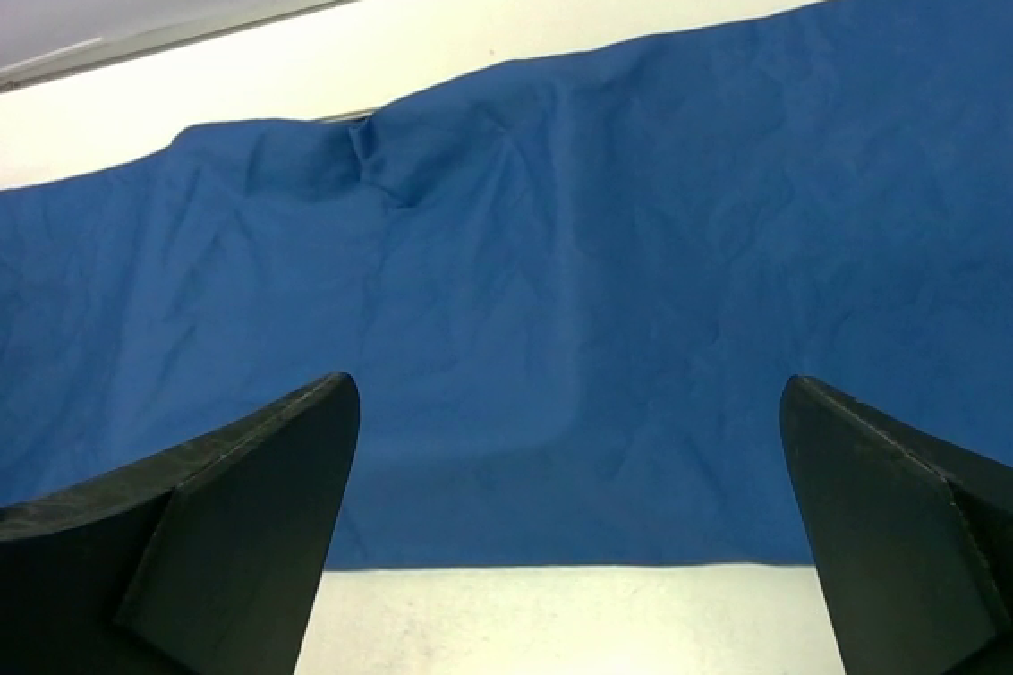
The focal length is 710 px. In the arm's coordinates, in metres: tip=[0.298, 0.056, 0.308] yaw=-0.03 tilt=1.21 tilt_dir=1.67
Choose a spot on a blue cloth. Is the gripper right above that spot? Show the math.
Blue cloth: at (570, 265)
Going straight down, the gripper lands at: (722, 470)
Error right in the image ≈ -0.080 m
Error up in the image ≈ 0.120 m
Image right, in the arm's axes = (cos(yaw), sin(yaw)) = (cos(-0.03), sin(-0.03)) = (1.000, -0.030)
Image up, in the arm's axes = (-sin(yaw), cos(yaw)) = (0.030, 1.000)
Move = error right * image right + error up * image up = -0.080 * (1.000, -0.030) + 0.120 * (0.030, 1.000) = (-0.076, 0.122) m
Goal = tip + move = (0.298, 0.056) + (-0.076, 0.122) = (0.222, 0.178) m
Distance to move = sqrt((-0.076)^2 + 0.122^2) = 0.144 m
Lined up (within 0.02 m)? 0.144 >= 0.02, so no
